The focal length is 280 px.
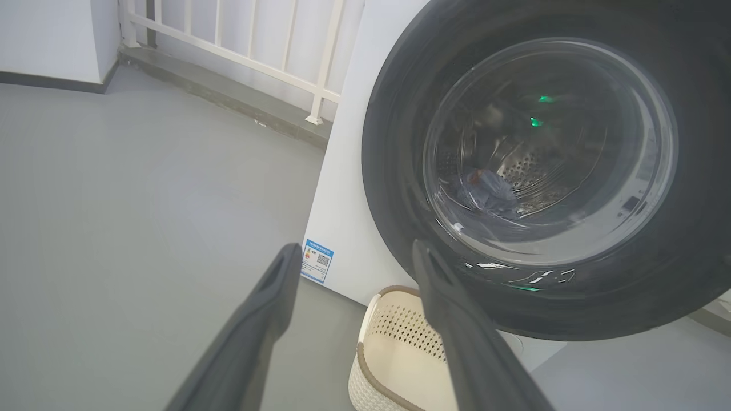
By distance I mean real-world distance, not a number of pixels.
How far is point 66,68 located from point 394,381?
159.2 centimetres

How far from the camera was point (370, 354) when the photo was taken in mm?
557

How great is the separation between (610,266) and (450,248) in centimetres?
23.6

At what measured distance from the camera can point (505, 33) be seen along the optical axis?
33.5 cm

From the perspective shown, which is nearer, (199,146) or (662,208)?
(662,208)

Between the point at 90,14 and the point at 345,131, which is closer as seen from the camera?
the point at 345,131

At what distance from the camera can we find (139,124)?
3.328 feet

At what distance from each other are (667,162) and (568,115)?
148 mm

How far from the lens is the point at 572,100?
371 mm

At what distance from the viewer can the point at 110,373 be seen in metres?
0.401

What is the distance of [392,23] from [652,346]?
1243 millimetres

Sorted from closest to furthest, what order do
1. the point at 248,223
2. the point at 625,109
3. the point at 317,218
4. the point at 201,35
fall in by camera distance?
the point at 625,109 → the point at 317,218 → the point at 248,223 → the point at 201,35

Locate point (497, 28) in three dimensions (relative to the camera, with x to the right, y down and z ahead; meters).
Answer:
(0.161, -0.209, 0.331)

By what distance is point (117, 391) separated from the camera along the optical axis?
386 millimetres

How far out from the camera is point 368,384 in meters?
0.387

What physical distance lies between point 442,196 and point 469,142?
0.332 ft

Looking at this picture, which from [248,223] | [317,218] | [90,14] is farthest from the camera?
[90,14]

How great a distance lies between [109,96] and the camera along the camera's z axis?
1122mm

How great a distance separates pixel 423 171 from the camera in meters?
0.464

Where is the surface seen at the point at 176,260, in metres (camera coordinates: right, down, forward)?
(-0.416, 0.135, 0.600)

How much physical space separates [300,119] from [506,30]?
1.061 metres

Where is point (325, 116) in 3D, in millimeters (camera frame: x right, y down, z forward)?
(-181, -382, 1273)

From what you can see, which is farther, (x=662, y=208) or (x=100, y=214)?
(x=100, y=214)
